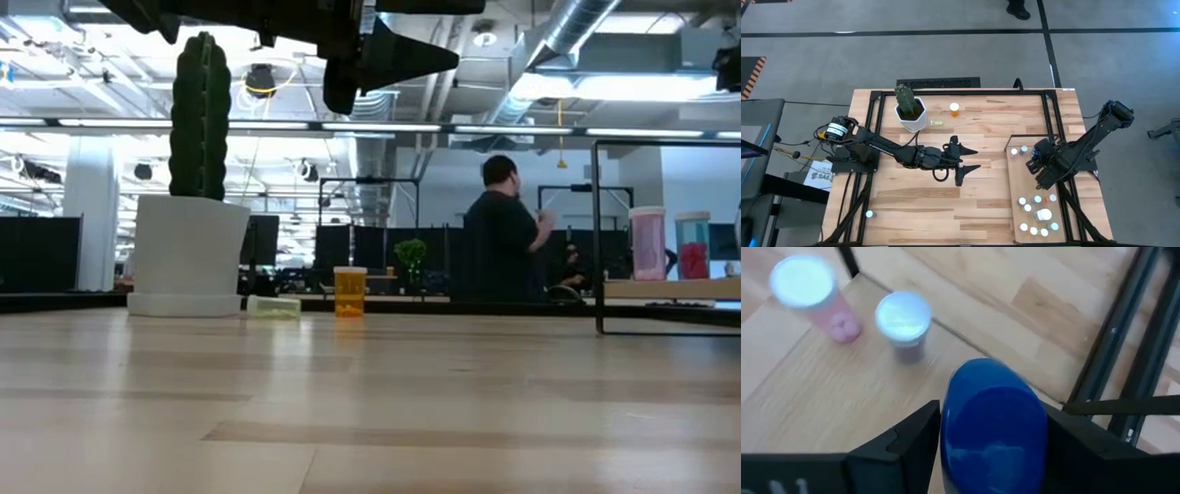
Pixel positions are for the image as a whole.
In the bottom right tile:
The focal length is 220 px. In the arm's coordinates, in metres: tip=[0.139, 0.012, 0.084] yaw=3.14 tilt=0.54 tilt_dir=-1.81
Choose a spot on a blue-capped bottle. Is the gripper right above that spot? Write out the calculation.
Blue-capped bottle: at (994, 426)
Spot straight below the gripper: (985, 409)
Error right in the image ≈ -0.006 m (measured in the arm's xy plane; from this camera angle, the point appears right of the landing spot)
Error up in the image ≈ -0.006 m
Image right, in the arm's axes = (cos(yaw), sin(yaw)) = (cos(3.14), sin(3.14)) = (-1.000, 0.002)
Image up, in the arm's axes = (-sin(yaw), cos(yaw)) = (-0.002, -1.000)
Move = error right × image right + error up × image up = -0.006 × (-1.000, 0.002) + (-0.006) × (-0.002, -1.000) = (0.006, 0.006) m
Goal = tip + move = (0.139, 0.012) + (0.006, 0.006) = (0.145, 0.018) m
Length of the move = √(0.006² + 0.006²) = 0.008 m
Lined up (within 0.02 m)? 0.008 < 0.02, so yes
